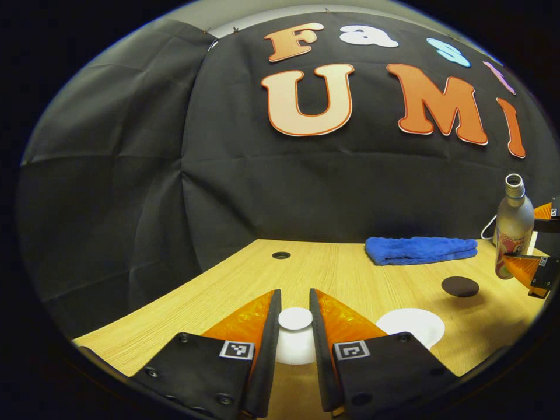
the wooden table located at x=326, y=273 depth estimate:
42.6 cm
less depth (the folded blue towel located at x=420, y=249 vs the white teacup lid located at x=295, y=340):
the white teacup lid
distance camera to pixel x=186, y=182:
64.8 cm
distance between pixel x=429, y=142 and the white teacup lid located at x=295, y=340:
65.6 cm
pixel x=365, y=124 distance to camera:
48.0 cm
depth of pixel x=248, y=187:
66.7 cm
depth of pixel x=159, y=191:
54.1 cm
